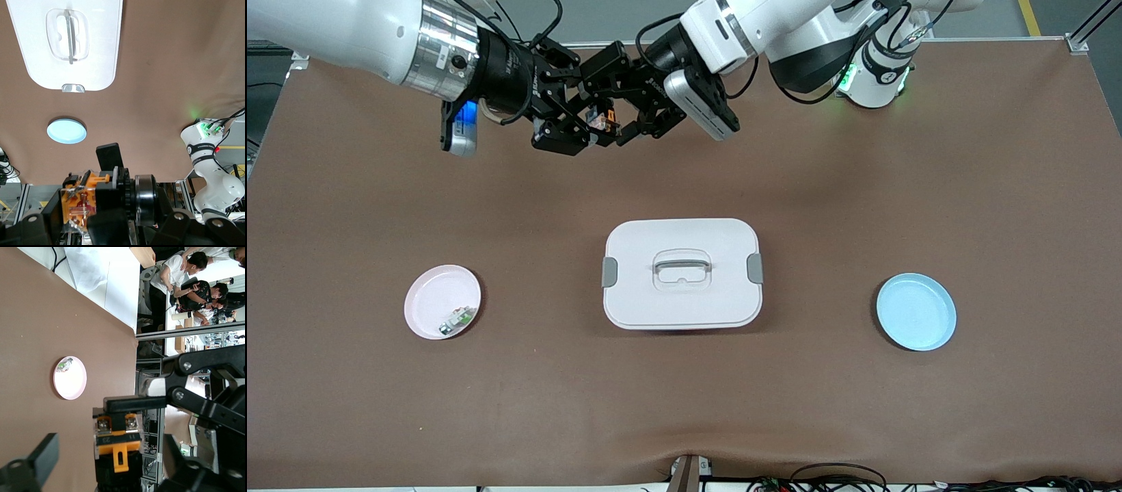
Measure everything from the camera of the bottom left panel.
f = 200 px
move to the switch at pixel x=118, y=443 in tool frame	right by 0.7 cm, then up by 2.0 cm, then back by 3.8 cm
